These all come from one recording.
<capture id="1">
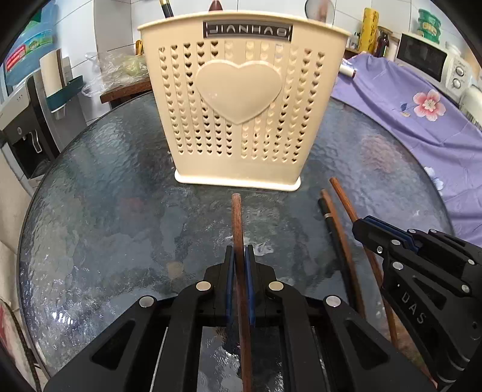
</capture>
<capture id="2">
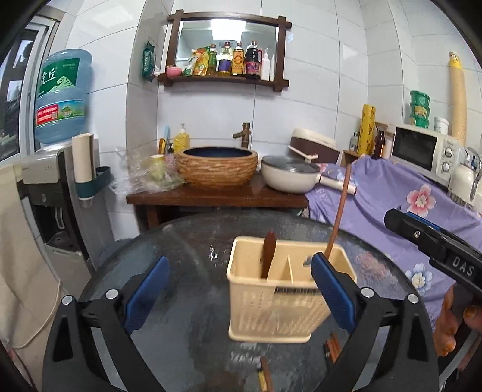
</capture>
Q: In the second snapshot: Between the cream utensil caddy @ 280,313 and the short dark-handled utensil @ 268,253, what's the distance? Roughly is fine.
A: approximately 77 mm
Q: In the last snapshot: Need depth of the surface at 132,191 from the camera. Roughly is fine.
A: approximately 695 mm
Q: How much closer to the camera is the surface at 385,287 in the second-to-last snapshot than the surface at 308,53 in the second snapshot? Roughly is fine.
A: 804 mm
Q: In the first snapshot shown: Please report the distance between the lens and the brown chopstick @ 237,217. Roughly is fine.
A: approximately 145 mm
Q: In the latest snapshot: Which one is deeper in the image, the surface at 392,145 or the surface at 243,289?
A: the surface at 392,145
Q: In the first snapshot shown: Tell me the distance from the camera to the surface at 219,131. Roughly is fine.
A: approximately 141 mm
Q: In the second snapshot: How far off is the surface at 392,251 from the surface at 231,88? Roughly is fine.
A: approximately 1178 mm
